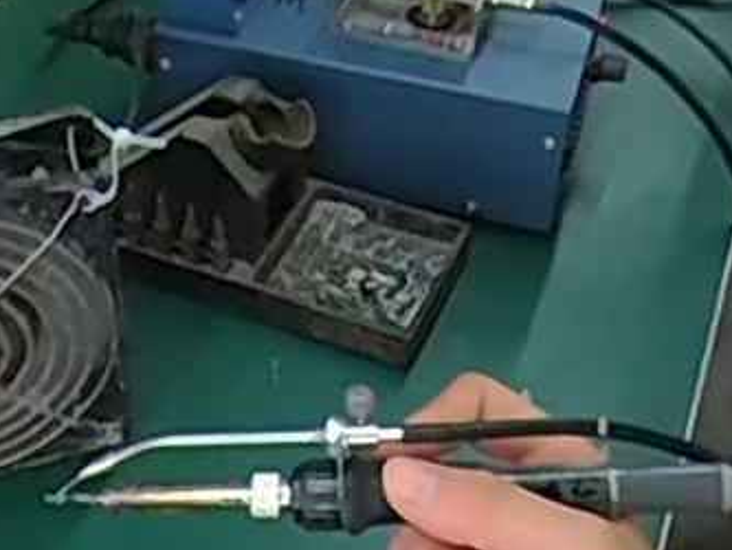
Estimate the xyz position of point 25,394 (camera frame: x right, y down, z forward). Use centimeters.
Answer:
(-11.2, 3.9, 42.7)

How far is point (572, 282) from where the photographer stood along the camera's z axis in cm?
59.0

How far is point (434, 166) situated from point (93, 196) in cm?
20.0

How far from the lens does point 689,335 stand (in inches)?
23.55

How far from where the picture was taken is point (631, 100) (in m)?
0.585

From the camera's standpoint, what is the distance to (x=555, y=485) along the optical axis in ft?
1.185

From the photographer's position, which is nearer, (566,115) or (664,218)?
(566,115)

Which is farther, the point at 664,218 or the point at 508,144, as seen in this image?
the point at 664,218

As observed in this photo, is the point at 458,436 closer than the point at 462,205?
Yes

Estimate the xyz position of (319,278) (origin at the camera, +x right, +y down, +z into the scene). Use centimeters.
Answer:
(-1.9, 0.1, 52.5)

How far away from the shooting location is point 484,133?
0.526m

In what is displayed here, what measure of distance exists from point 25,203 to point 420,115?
196 millimetres

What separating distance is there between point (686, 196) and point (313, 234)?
168 mm

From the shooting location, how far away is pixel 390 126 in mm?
539

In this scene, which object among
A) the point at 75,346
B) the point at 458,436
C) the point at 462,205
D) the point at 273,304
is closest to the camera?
the point at 458,436

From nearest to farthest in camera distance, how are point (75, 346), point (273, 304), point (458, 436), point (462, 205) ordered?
point (458, 436) → point (75, 346) → point (273, 304) → point (462, 205)

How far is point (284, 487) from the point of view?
0.364 meters

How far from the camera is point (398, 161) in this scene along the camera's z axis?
0.555 m

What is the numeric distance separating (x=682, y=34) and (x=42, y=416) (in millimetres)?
394

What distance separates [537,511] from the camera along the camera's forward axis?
349mm

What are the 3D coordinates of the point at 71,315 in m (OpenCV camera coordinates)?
(-0.094, 0.013, 0.412)

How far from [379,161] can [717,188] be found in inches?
5.82

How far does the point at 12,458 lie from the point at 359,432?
0.495 ft
